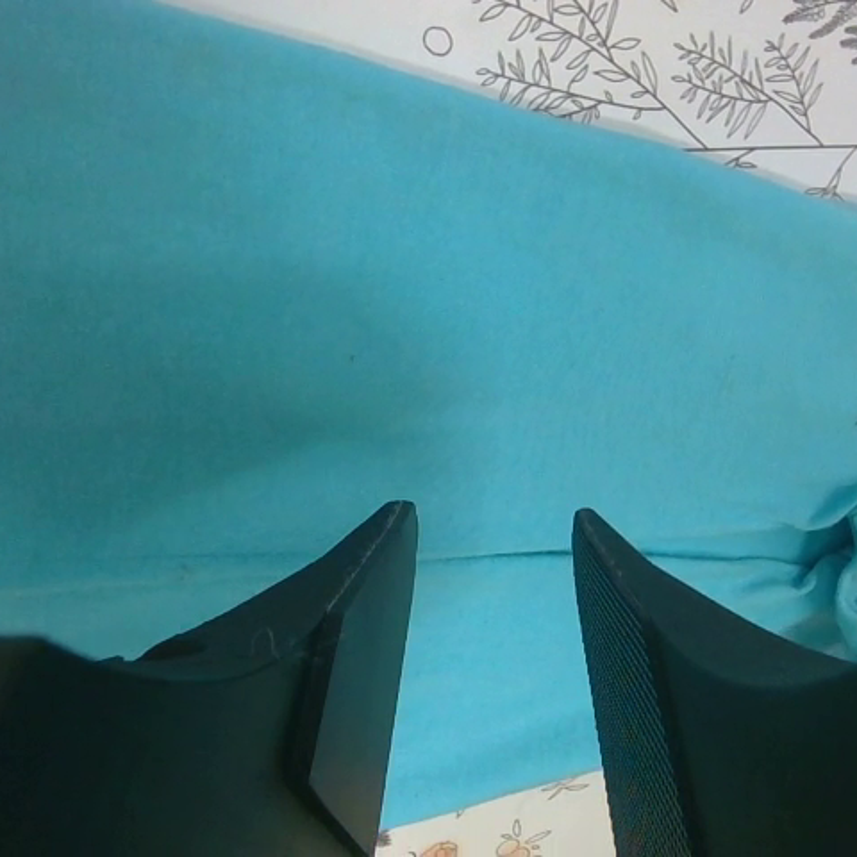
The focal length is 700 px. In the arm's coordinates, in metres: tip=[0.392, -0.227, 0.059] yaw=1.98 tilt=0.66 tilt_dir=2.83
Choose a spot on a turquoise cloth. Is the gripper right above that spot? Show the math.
Turquoise cloth: at (272, 286)
Spot straight below the gripper: (417, 449)
Error right in the image ≈ -0.032 m
Error up in the image ≈ 0.044 m
Image right, in the arm's axes = (cos(yaw), sin(yaw)) = (cos(1.98), sin(1.98)) = (-0.398, 0.917)
Image up, in the arm's axes = (-sin(yaw), cos(yaw)) = (-0.917, -0.398)
Move = error right × image right + error up × image up = -0.032 × (-0.398, 0.917) + 0.044 × (-0.917, -0.398) = (-0.028, -0.047) m
Target = tip + move = (0.392, -0.227) + (-0.028, -0.047) = (0.364, -0.274) m
Length of the move = √((-0.028)² + (-0.047)²) = 0.055 m
Lined up (within 0.02 m)? 0.055 ≥ 0.02, so no
